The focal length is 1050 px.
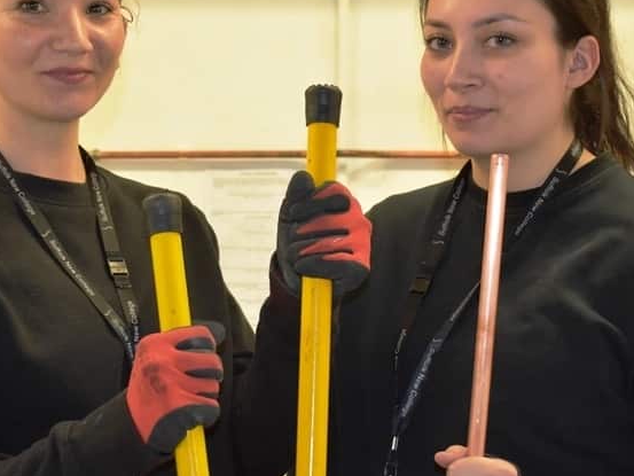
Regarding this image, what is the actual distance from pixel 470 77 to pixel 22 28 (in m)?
0.61

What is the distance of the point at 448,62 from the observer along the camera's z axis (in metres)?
1.42

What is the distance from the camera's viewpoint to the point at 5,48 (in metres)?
1.40

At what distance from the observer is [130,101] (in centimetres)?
342

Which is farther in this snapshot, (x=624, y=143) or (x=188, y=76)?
(x=188, y=76)

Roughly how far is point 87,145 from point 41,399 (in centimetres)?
217

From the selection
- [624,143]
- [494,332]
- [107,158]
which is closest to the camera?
[494,332]

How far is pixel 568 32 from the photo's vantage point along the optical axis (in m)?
1.43

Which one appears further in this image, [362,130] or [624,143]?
[362,130]

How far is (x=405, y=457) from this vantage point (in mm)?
1402

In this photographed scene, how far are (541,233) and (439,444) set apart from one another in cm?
31

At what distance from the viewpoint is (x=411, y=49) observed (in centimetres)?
344

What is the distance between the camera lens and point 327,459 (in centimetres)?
149

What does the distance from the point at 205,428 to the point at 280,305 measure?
222mm

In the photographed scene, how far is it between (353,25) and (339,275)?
7.54 feet

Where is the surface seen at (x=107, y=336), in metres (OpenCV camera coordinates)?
(-0.28, 0.13, 1.39)

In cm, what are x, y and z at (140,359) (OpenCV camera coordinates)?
(-20, 14, 121)

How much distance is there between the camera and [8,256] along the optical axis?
4.46 feet

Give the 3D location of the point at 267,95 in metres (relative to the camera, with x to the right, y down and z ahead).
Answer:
(-0.16, -0.47, 3.44)

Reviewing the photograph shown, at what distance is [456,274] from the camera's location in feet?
4.77

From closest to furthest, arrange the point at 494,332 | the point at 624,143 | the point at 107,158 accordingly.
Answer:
the point at 494,332 < the point at 624,143 < the point at 107,158

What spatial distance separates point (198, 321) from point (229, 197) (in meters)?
1.94
